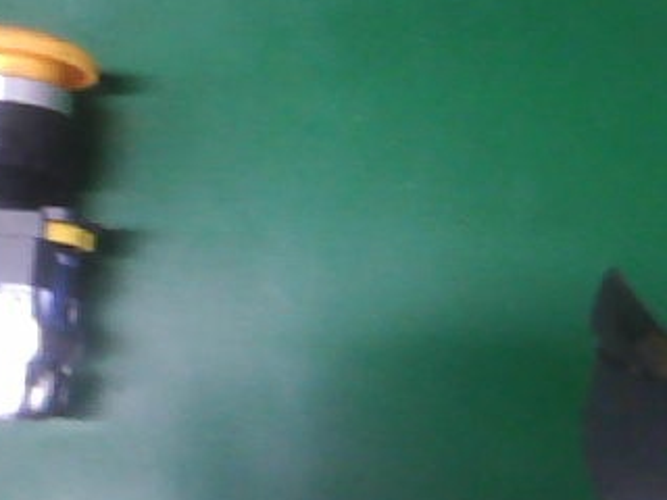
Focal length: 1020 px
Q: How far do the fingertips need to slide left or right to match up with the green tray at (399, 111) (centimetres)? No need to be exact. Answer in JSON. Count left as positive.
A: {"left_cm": -3}
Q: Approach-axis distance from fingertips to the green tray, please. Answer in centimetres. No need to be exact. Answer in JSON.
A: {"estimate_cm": 11}
